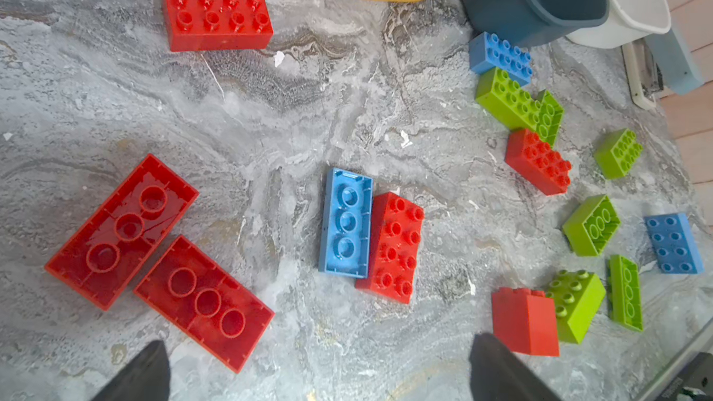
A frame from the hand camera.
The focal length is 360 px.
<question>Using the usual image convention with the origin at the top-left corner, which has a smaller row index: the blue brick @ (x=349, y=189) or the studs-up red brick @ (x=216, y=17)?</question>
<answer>The studs-up red brick</answer>
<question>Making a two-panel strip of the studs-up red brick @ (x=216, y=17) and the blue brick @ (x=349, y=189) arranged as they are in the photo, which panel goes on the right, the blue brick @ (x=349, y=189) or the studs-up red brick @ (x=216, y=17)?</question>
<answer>The blue brick</answer>
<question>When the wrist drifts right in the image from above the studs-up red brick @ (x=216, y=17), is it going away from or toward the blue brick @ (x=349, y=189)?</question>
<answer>Toward</answer>
